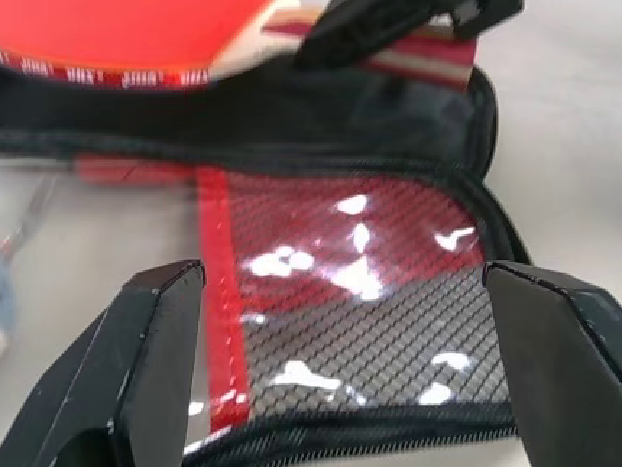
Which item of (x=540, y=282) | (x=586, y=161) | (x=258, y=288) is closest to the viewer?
(x=540, y=282)

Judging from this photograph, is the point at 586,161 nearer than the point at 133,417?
No

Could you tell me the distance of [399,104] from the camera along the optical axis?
0.280 metres

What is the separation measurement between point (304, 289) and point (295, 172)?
6.1cm

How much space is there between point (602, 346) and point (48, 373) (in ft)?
0.218

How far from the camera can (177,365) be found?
0.265 ft

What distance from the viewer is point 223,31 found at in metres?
0.274

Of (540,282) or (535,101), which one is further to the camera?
(535,101)

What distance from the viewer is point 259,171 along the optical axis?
9.27 inches

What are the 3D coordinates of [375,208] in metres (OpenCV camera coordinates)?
(0.025, -0.010, 0.225)

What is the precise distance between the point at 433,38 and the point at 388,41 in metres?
0.023

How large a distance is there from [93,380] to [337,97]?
0.776 ft

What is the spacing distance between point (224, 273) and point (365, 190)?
7.0 cm

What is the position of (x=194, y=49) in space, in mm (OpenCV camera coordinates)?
(-53, -84, 259)

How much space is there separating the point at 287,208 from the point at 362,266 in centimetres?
4.0

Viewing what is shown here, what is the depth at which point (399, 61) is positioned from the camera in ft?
0.857

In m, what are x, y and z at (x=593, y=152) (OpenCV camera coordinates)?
(0.132, -0.038, 0.267)

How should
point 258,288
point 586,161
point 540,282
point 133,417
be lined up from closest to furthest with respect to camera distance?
1. point 133,417
2. point 540,282
3. point 258,288
4. point 586,161

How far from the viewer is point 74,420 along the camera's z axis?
0.060 meters

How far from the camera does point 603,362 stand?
0.068m

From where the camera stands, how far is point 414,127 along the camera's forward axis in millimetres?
270

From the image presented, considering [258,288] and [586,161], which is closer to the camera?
[258,288]

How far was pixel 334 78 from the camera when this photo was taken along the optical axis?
0.952ft
